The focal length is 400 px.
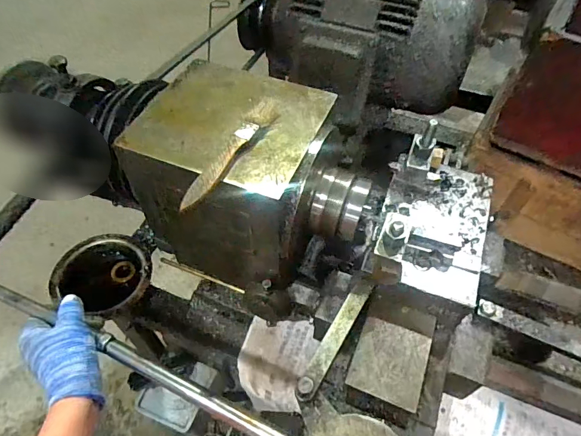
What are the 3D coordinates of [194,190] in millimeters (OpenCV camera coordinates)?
(-80, -23, 336)

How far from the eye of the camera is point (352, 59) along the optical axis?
22.12 inches

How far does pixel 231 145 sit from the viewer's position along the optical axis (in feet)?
1.203

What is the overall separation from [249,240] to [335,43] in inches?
12.66

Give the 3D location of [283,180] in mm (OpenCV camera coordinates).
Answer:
(-6, -33, 352)

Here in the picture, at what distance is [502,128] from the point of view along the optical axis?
0.536 m

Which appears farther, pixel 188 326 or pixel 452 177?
pixel 188 326

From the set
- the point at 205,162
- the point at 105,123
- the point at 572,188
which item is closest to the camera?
the point at 205,162

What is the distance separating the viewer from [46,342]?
0.405 m

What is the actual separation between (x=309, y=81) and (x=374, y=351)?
0.405m

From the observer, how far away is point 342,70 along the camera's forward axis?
57.8 centimetres

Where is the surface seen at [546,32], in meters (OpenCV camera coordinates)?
(0.280, -0.203, 0.447)

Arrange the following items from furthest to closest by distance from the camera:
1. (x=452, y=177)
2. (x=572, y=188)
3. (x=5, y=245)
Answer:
(x=5, y=245) → (x=572, y=188) → (x=452, y=177)

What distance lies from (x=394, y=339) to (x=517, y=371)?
138 millimetres

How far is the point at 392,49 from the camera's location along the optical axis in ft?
1.943

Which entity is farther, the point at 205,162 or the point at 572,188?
the point at 572,188

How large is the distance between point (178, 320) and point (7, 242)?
1.141 metres

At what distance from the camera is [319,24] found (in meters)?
0.559

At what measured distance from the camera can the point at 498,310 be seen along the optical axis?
17.08 inches

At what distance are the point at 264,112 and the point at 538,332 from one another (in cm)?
36.0

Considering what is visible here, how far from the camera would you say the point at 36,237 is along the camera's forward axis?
1.508 metres

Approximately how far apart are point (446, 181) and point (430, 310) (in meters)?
0.155

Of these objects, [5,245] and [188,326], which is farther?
[5,245]
